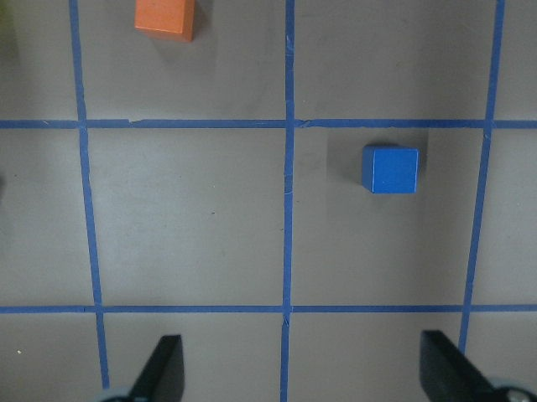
[request] The blue block is how far from the camera?
[reply] It's roughly 42.2 cm from the lens.
[request] the blue block, width
[reply] Close to 6.0 cm.
